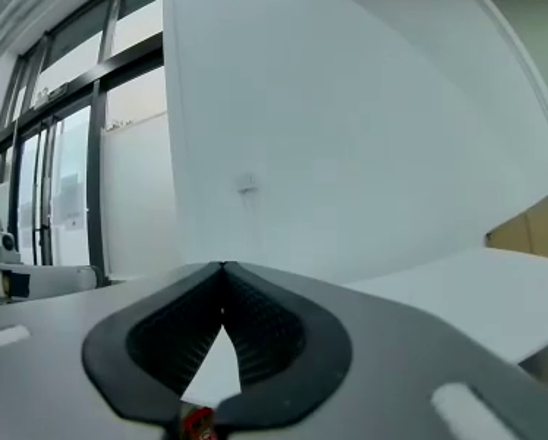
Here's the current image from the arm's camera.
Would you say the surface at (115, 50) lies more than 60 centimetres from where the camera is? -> Yep
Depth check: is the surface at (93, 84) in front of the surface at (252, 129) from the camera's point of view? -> Nope
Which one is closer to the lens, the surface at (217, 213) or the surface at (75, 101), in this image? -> The surface at (217, 213)
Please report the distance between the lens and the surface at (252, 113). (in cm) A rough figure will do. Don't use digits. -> One hundred centimetres
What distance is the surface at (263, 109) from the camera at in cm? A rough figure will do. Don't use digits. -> One hundred centimetres
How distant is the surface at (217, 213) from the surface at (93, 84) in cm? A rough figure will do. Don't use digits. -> One hundred ninety centimetres
